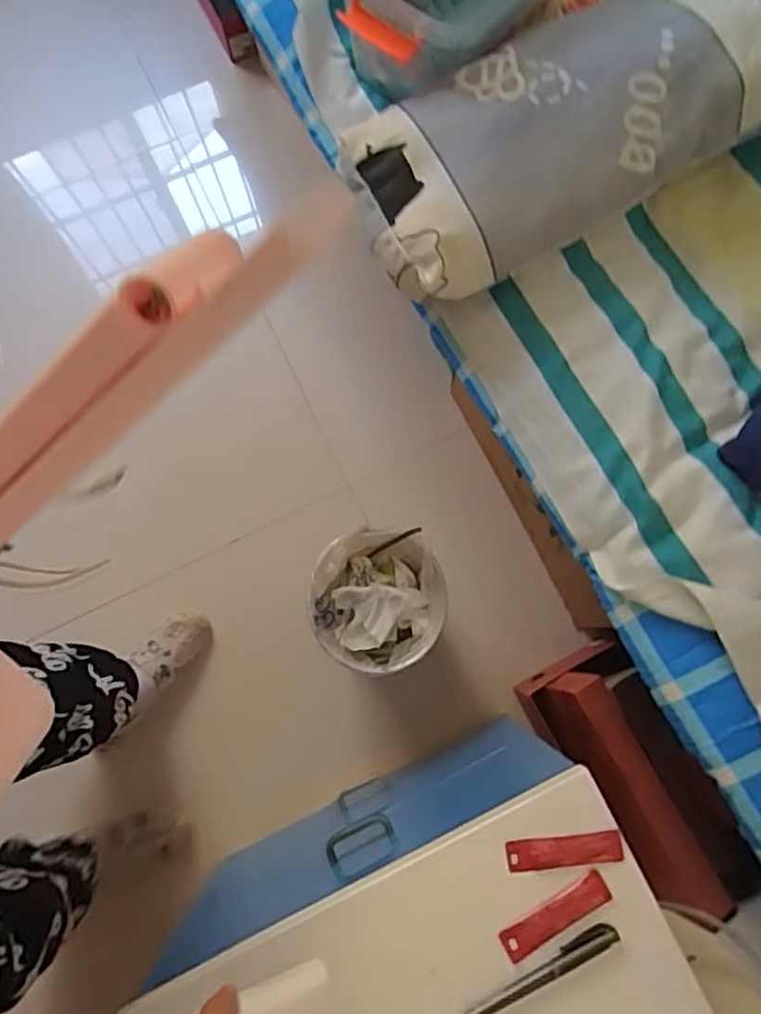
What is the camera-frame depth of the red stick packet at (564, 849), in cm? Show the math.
Edge pixels: (506, 859), (624, 846)
Actual span parallel to the image plane: about 10.1 cm
Span in the image = sqrt((624 - 506)^2 + (859 - 846)^2) = 119 px
Focal length: about 660 px
Distance from the camera = focal length * actual span / span in the image = 660 * 10.1 / 119 = 56.0 cm
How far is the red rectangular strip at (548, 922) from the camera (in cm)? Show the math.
Edge pixels: (504, 952), (606, 882)
Actual span parallel to the image plane: about 10.2 cm
Span in the image = sqrt((606 - 504)^2 + (952 - 882)^2) = 124 px
Distance from the camera = focal length * actual span / span in the image = 660 * 10.2 / 124 = 54.3 cm
